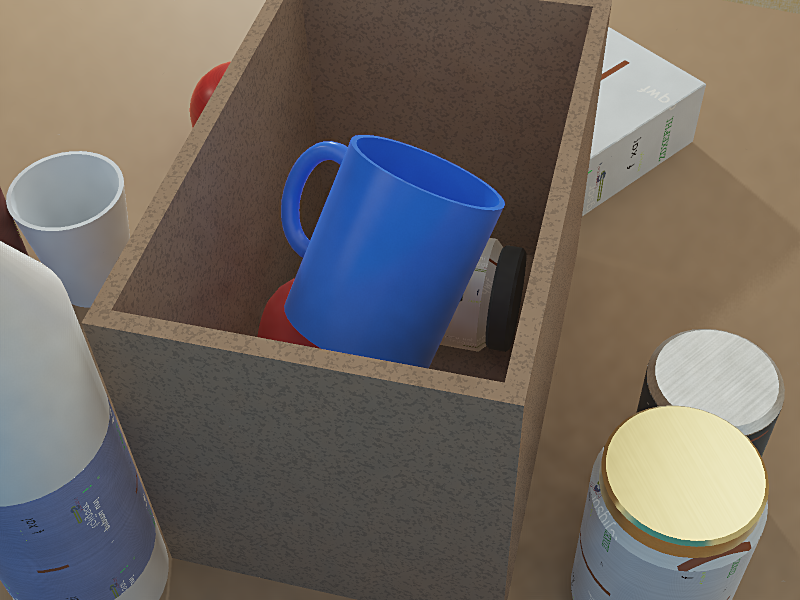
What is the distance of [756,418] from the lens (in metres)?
0.576

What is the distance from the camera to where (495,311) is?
694mm

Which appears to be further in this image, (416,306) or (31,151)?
(31,151)

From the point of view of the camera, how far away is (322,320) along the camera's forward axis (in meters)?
0.541

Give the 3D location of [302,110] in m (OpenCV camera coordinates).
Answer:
(-0.065, -0.126, 0.724)

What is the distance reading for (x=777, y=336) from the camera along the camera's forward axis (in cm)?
75.2

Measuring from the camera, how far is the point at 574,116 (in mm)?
572

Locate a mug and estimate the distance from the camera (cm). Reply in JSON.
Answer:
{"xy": [385, 248], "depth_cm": 52.1}

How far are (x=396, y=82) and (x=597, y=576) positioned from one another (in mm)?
339

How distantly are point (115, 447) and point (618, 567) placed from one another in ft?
0.842

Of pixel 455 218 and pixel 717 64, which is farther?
pixel 717 64

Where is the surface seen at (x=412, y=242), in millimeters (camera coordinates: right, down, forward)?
(6, -27, 518)

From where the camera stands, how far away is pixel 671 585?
52.9 centimetres

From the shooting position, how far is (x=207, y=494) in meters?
0.581

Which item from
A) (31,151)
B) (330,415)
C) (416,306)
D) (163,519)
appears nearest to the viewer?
(330,415)

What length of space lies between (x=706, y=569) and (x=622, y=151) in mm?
383

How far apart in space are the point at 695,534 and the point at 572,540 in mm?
155

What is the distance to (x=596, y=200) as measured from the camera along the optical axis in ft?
2.734
